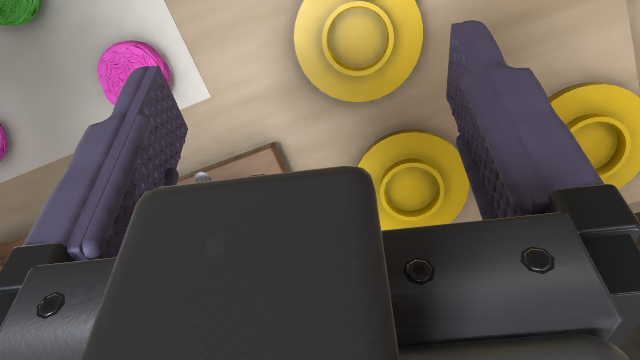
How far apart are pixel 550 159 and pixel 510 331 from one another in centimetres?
4.6

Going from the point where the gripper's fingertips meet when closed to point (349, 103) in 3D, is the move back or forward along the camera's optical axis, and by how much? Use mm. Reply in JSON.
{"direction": "forward", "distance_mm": 156}

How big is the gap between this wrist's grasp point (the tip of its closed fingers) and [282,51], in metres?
0.157

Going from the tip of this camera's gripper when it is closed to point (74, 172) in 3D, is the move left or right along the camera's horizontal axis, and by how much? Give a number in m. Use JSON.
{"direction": "left", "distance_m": 0.059}

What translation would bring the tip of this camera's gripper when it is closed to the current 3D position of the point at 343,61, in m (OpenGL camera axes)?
(0.020, 0.043, -0.137)

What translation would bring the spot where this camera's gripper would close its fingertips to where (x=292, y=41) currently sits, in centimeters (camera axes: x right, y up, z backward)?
(-1.4, 5.8, -14.3)

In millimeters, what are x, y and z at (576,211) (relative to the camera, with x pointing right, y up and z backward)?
(47, -6, -82)

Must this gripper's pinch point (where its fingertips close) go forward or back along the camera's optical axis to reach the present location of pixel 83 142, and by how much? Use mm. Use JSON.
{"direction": "back", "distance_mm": 32}

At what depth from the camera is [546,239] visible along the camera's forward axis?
7.0cm

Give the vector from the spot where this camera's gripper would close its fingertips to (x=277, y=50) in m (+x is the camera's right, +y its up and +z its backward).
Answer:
(-0.024, 0.053, -0.146)

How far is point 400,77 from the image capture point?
29.2 centimetres

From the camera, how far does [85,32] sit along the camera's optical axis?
0.306 m

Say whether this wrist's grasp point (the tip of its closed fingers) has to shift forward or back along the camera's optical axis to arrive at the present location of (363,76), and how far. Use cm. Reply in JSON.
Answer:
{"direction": "forward", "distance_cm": 13.9}

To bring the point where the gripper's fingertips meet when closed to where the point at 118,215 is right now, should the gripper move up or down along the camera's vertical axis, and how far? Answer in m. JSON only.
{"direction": "down", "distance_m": 0.043}

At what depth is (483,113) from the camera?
4.31 inches

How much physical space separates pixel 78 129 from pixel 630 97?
382mm

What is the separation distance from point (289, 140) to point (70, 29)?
16.7cm

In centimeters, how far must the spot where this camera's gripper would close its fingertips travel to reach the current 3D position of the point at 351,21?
14.5

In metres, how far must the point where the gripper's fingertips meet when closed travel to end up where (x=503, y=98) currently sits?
0.068

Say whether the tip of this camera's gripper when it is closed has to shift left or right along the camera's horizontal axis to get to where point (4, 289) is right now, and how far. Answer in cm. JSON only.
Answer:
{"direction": "left", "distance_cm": 5.9}
